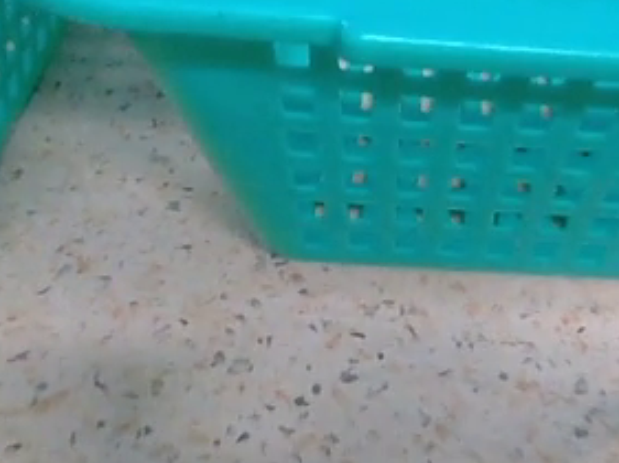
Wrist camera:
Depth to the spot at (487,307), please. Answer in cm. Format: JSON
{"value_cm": 21.0}
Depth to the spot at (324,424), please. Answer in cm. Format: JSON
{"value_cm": 19.2}
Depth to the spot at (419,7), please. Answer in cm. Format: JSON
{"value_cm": 11.4}
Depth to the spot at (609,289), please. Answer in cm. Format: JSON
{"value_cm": 21.3}
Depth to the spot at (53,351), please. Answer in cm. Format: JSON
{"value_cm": 20.6}
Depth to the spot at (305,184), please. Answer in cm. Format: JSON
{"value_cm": 17.9}
